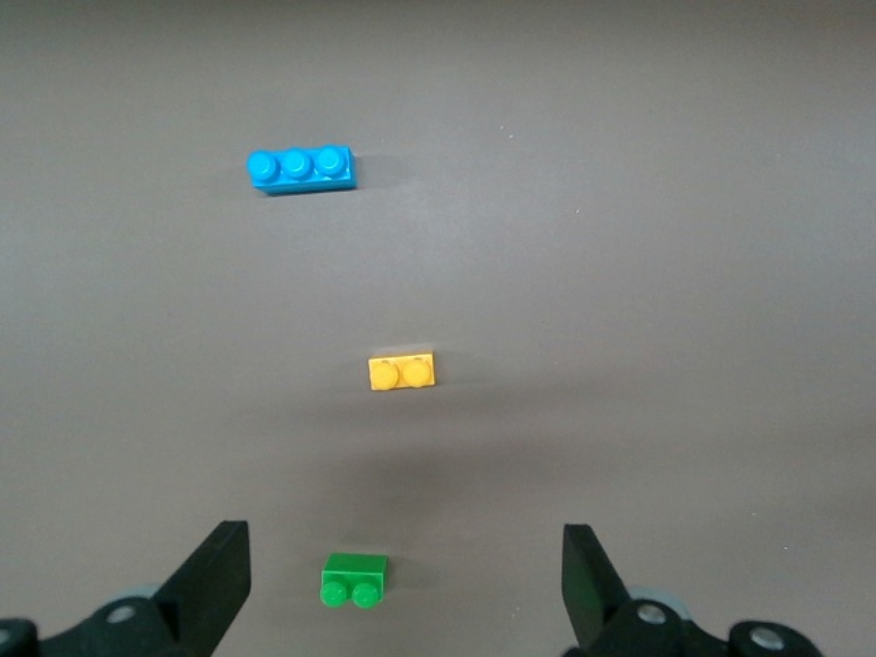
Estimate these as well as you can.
### Is the yellow block near (403,371) displaced by more than 1.2 centimetres from the gripper's pointing axis? Return a boolean.
true

### In this photo, would you say the yellow block near (403,371) is down or up from the blue brick near (300,169)?
down

### Holding the green brick near (355,581) in place, would the gripper need a rightward shift to come in line with it? Return a boolean.
false

### which way vertically in the image should the gripper go to back away from the green brick near (355,581), down or up?
up

### Assume the gripper stays where it is. Does the blue brick near (300,169) need to move right to align with it? Return a boolean.
true

